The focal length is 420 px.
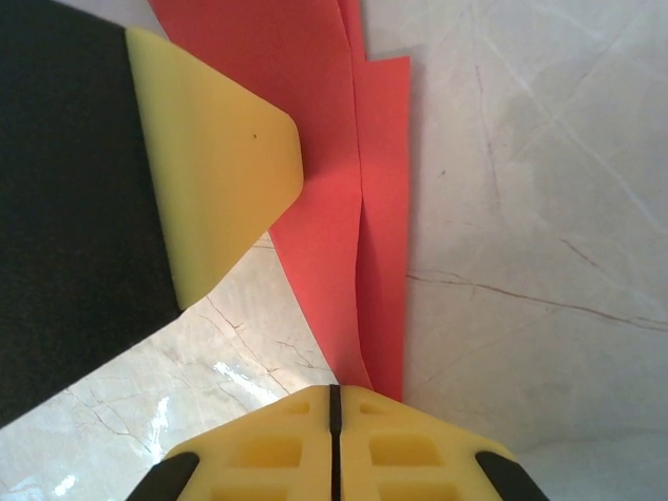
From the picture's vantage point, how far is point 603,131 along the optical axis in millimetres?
62

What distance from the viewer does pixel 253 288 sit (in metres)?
0.104

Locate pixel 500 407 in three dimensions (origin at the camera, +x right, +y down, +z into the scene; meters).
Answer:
(0.032, 0.030, 0.080)

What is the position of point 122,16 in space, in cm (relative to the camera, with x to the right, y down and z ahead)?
(-5.4, -6.0, 10.4)

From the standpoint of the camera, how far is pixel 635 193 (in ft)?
0.202

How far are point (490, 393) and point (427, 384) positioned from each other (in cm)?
1.2

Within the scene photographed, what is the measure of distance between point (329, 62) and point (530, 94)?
0.036 metres

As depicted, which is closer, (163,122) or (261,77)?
(163,122)

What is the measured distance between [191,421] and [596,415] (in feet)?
0.368

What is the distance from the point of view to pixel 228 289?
0.356 ft

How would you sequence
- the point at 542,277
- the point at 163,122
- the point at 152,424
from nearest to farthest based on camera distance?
1. the point at 163,122
2. the point at 542,277
3. the point at 152,424

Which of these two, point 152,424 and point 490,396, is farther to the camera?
point 152,424

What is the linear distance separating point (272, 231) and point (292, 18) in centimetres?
4.4

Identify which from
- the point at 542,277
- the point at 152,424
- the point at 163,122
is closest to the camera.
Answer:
the point at 163,122

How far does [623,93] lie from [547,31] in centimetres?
1.4

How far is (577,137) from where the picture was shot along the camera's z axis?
0.063 meters

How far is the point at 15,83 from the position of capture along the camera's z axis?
0.041 m

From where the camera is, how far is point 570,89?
0.062 m

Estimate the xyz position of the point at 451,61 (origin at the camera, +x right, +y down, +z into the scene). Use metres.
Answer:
(0.020, -0.032, 0.069)

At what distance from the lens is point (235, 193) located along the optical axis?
0.200ft

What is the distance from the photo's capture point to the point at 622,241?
0.209ft

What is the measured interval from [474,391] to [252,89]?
0.077 meters
